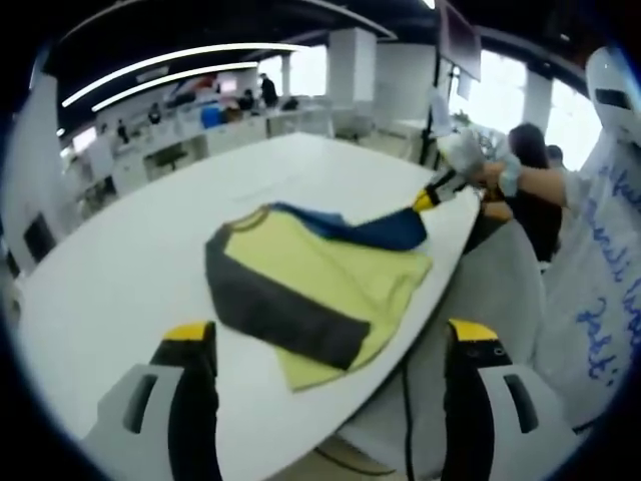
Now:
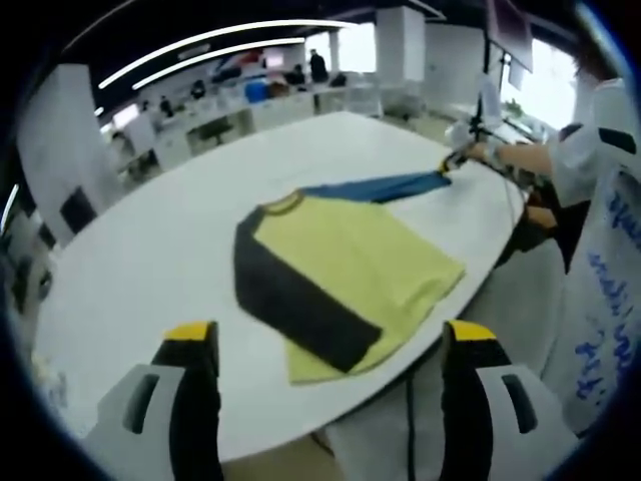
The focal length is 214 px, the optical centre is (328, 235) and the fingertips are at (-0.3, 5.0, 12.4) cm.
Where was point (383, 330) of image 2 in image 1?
[371, 323]
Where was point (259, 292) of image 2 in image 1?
[239, 304]
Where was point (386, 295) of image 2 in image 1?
[364, 291]
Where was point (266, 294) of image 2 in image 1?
[247, 305]
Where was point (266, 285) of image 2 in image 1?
[245, 296]
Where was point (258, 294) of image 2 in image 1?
[239, 306]
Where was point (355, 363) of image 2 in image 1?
[352, 359]
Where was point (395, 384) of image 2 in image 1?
[394, 374]
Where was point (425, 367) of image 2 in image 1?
[416, 357]
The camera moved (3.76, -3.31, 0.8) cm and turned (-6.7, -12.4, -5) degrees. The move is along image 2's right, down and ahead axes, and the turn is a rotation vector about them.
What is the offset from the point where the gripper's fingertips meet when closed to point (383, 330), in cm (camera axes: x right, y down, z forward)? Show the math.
Match in image 1: (371, 323)
Lens distortion: too large to triangulate
Depth by eye ~ 29.3 cm
Right of the camera ~ 8.2 cm
Down from the camera ~ 14.4 cm
Offset = (right, down, depth) - fingertips = (8.2, 14.4, 29.3) - (-0.3, 5.0, 12.4) = (8.5, 9.4, 16.9) cm
Between the fingers? no
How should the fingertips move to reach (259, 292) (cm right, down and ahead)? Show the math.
Match in image 1: (239, 304)
Lens distortion: too large to triangulate
Depth by eye ~ 34.8 cm
Right of the camera ~ -11.9 cm
Down from the camera ~ 9.9 cm
Offset = (right, down, depth) - fingertips = (-11.9, 9.9, 34.8) - (-0.3, 5.0, 12.4) = (-11.6, 4.9, 22.4) cm
Between the fingers? no
